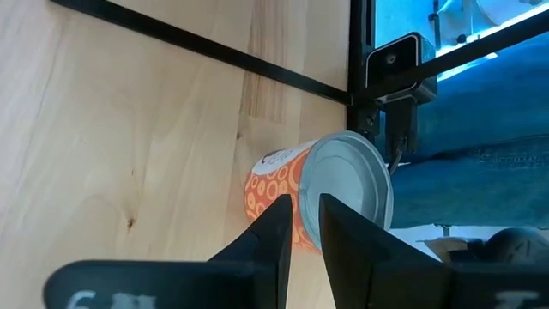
**Question:** Estimate the distance from the fingertips to the pale printed side label.
**Answer:** Approximately 0.048 metres.

**Question:** Estimate the distance from the fingertips to the orange can.
**Answer:** Approximately 0.021 metres.

